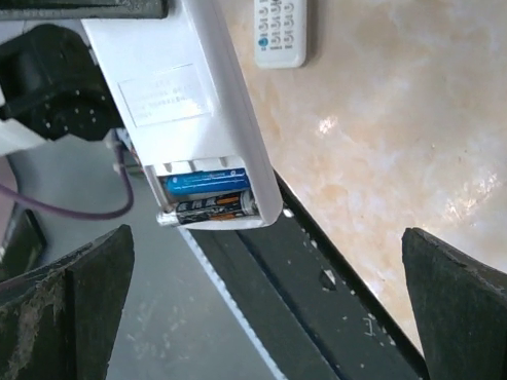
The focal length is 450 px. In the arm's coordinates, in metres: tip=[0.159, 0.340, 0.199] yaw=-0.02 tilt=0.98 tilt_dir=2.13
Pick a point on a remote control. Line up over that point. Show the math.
Remote control: pixel (182, 81)
Going straight down, the gripper lands at: (447, 187)
Gap right in the picture ≈ -0.029 m
Gap up in the picture ≈ 0.052 m
Picture right, in the arm's axes = (cos(yaw), sin(yaw)) = (cos(-0.02), sin(-0.02)) = (1.000, -0.020)
Picture up, in the arm's axes = (-sin(yaw), cos(yaw)) = (0.020, 1.000)
Move = gap right × picture right + gap up × picture up = -0.029 × (1.000, -0.020) + 0.052 × (0.020, 1.000) = (-0.028, 0.053) m
Target = tip + move = (0.159, 0.340) + (-0.028, 0.053) = (0.131, 0.393) m
Length of the move = √((-0.028)² + 0.053²) = 0.060 m
Lined up to begin with (within 0.02 m)? 0.060 ≥ 0.02, so no
